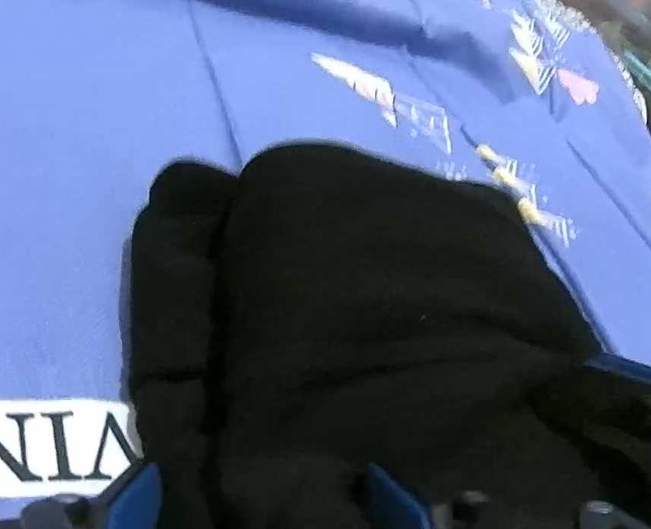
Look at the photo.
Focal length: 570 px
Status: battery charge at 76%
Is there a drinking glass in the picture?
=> No, none is visible.
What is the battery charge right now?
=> The battery charge is at 76%.
Tell me the distance from the viewpoint to the point near (353, 334). Report lengths in centimetres. Reply in plain English.
=> Roughly 18.9 cm.
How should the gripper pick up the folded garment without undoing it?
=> Grip all its layers together and lift slowly.
Estimate depth: the spot at (1, 60). Report lengths in centimetres. Reply in plain English.
=> I'd say 31.3 cm.
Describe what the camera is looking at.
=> A folded piece of dark fabric lies on a bright surface covered with patterned cloth. Parts of a gripper show along the bottom edge, and some blurry clutter is visible in the top right corner.
